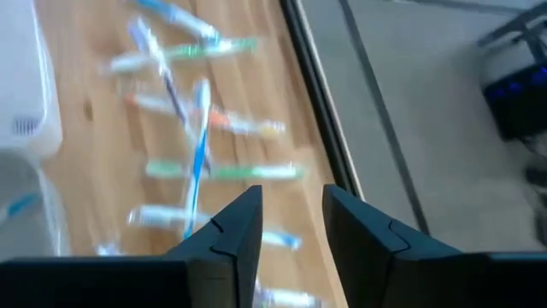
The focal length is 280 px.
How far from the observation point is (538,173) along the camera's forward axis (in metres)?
2.128

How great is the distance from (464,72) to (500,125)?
495 mm

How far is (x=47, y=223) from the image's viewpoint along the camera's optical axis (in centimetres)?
24.9

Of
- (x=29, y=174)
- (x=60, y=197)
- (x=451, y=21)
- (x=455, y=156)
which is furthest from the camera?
(x=451, y=21)

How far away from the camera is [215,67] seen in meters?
0.360

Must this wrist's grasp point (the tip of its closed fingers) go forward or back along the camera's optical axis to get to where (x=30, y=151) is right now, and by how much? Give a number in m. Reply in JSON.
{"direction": "forward", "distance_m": 0.089}

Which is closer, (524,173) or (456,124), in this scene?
(456,124)

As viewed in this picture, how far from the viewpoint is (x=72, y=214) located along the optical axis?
10.28 inches

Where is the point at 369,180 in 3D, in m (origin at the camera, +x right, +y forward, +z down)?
(0.532, 1.515, 0.156)

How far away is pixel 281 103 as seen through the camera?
1.271 ft

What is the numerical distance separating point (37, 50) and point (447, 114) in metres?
2.251

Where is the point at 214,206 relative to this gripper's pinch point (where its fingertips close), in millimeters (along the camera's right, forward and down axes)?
(-75, 206, 43)

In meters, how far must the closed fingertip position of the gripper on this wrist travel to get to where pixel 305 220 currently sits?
0.259

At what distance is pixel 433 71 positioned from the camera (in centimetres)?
202.2

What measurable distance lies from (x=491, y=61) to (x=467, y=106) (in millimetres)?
699

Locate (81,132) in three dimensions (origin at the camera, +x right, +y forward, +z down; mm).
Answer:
(-193, 281, -20)

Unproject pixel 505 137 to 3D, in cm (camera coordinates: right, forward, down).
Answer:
(180.0, 212.4, -11.4)

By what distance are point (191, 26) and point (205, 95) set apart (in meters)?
0.110

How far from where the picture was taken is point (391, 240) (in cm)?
6.5

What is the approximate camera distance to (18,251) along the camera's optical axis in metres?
0.236

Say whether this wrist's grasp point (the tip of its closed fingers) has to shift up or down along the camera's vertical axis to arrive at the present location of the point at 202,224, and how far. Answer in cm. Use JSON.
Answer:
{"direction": "down", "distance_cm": 5.8}

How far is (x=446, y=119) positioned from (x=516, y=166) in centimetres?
76.5

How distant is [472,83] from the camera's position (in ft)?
7.153

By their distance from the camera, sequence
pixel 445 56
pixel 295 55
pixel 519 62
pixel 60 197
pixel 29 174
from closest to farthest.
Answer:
pixel 29 174
pixel 60 197
pixel 295 55
pixel 445 56
pixel 519 62

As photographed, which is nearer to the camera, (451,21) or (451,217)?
(451,217)

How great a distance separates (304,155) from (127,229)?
0.227 meters

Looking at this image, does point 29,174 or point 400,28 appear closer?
point 29,174
